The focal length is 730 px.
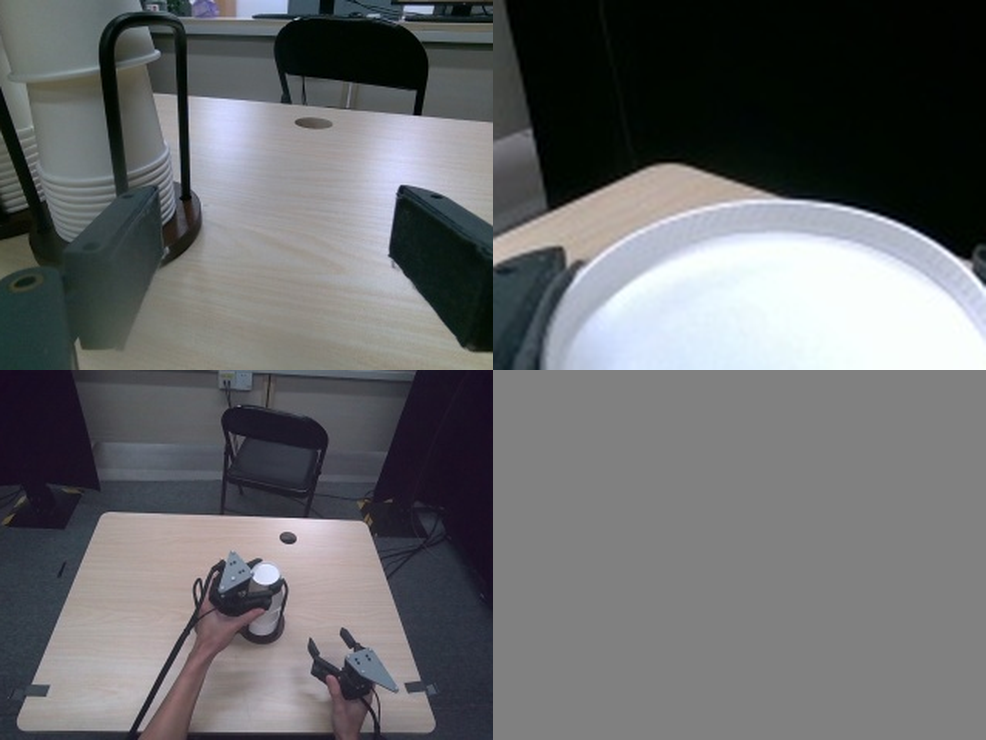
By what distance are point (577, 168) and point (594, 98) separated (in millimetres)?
154

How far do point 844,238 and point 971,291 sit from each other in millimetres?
22

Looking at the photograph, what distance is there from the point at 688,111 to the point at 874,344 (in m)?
1.448

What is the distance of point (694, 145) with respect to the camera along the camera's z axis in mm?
1541

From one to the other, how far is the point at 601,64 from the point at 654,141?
0.212 m

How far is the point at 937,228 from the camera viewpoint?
4.015ft

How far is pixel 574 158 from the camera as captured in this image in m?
1.533

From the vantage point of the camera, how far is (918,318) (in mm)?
90

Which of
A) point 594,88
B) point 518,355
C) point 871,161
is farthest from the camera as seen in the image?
point 594,88

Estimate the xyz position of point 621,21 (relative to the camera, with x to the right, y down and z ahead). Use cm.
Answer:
(-23.9, -32.4, 147.6)

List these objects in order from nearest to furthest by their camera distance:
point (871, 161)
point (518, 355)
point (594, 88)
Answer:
point (518, 355) < point (871, 161) < point (594, 88)

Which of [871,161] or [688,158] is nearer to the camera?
[871,161]

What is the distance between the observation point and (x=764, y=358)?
8.5 centimetres

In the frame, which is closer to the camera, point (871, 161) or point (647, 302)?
point (647, 302)

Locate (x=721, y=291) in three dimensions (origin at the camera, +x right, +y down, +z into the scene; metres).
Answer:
(-0.002, 0.014, 0.095)

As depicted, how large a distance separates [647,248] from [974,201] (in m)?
1.133

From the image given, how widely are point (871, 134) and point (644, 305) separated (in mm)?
1188

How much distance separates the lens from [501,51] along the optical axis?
65.68 inches

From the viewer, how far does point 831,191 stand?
1.348m

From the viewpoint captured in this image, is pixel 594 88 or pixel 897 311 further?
pixel 594 88

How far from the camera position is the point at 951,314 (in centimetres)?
9.0

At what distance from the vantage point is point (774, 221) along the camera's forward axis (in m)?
0.107

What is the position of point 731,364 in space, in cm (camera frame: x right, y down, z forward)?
(-0.1, 2.1, 8.5)
